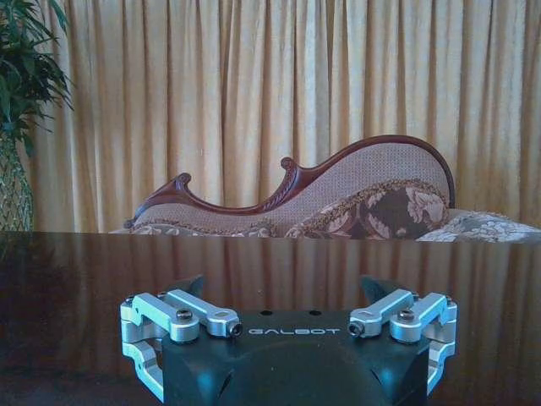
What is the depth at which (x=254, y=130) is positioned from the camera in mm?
2228

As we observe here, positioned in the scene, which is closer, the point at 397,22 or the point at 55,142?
the point at 397,22

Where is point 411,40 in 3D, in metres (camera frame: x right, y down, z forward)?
(0.915, -1.045, 2.076)

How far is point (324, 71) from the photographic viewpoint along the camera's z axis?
6.997 ft

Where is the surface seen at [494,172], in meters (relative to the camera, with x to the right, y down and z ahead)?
(1.446, -0.205, 2.085)

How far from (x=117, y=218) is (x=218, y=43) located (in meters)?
1.43

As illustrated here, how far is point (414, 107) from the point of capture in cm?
211.1

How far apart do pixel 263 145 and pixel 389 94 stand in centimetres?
88.1

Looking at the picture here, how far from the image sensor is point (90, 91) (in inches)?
91.86

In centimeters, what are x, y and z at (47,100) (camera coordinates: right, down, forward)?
(-132.0, -63.3, 197.6)

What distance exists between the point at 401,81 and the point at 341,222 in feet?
4.05

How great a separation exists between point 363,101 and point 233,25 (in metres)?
0.99

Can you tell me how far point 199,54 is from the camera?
87.77 inches

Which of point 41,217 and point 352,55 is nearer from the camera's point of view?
point 352,55

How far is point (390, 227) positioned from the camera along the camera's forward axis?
136.3cm

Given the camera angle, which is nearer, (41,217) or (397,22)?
(397,22)

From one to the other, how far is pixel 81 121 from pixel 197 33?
104.4 cm

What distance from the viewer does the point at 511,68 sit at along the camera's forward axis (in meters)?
2.00

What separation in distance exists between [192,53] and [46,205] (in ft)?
5.13

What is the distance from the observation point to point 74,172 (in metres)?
2.39

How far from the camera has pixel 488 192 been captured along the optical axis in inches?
83.02
